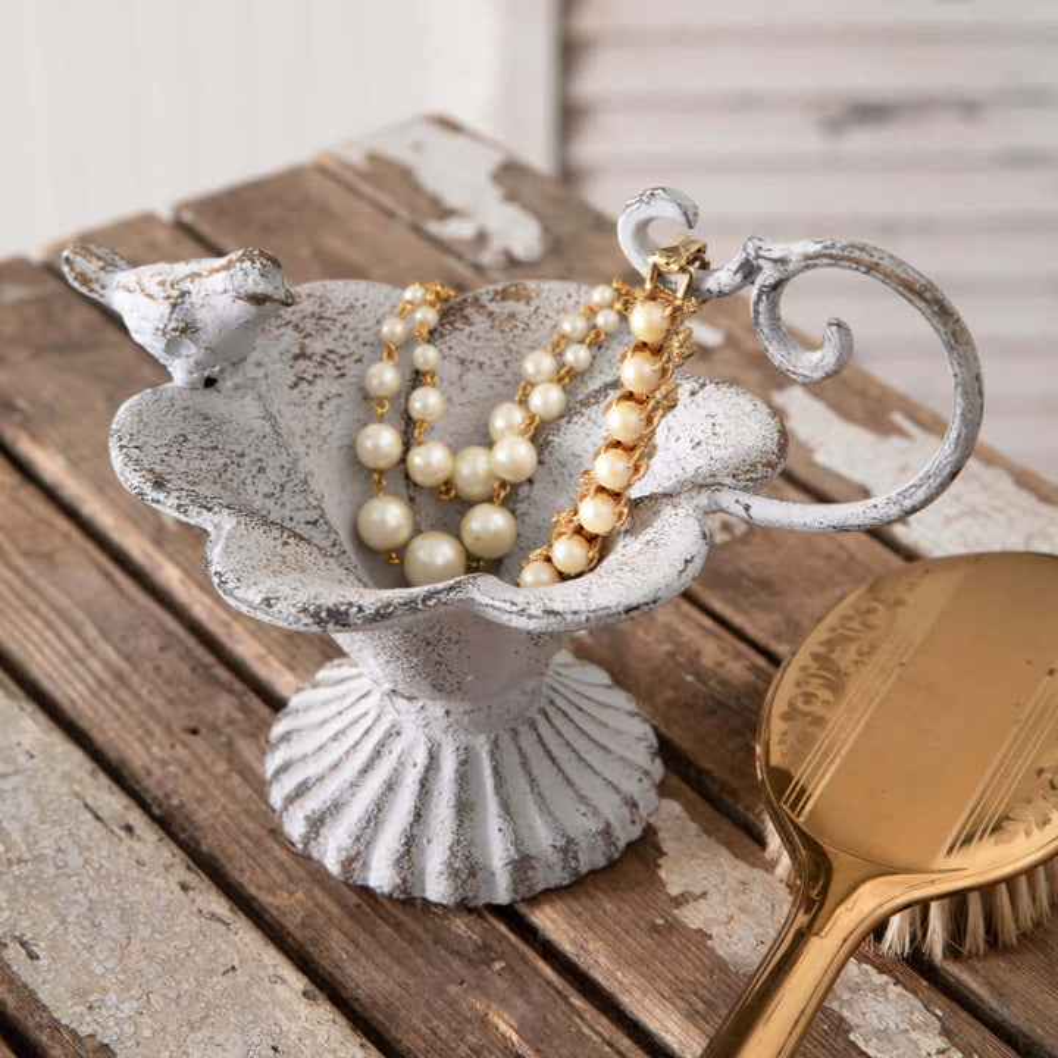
In this image, the depth of the white distressed pedestal dish is roughly 43 cm.
Side to side, the width of the white distressed pedestal dish is about 15 cm.
The camera is separated from the bird figurine by 42 cm.
Side to side, the width of the gold clasp is about 1 cm.
